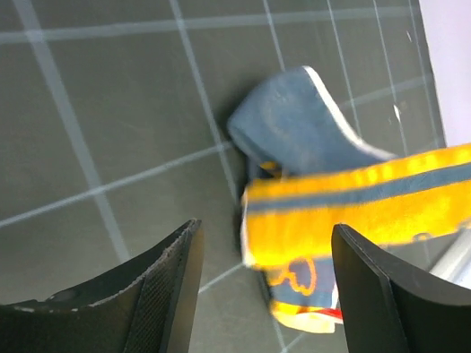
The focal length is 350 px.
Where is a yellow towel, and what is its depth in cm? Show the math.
Pixel: (434, 193)
Endpoints: (396, 159), (412, 240)
Apparent size = √((412 - 396)² + (240 - 159)²) = 83 px
Physical size ≈ 6.3 cm
Depth = focal length × physical size / apparent size = 350 × 6.3 / 83 = 26.6 cm
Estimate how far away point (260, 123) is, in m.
0.290
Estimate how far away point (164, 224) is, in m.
0.280
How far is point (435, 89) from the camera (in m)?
0.599
